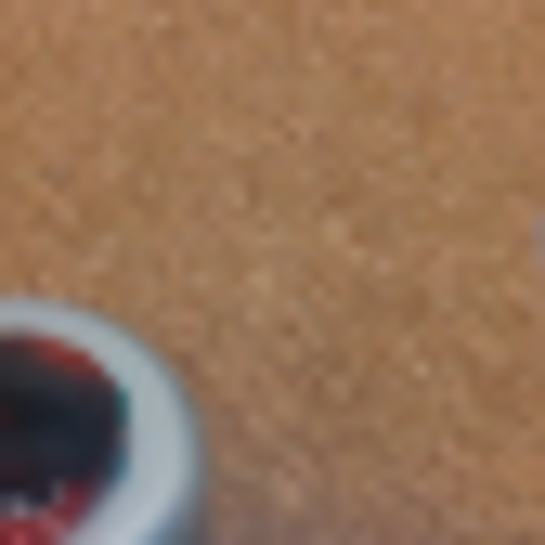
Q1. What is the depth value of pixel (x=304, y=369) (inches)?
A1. I'd say 11.0 inches.

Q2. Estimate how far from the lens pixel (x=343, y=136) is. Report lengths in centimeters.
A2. It's about 33.3 centimeters away.

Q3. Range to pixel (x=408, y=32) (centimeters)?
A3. Roughly 36.6 centimeters from the viewpoint.

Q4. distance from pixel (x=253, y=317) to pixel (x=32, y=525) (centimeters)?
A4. Close to 9.7 centimeters.

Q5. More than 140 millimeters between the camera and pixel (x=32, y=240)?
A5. yes

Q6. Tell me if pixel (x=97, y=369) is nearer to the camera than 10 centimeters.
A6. no

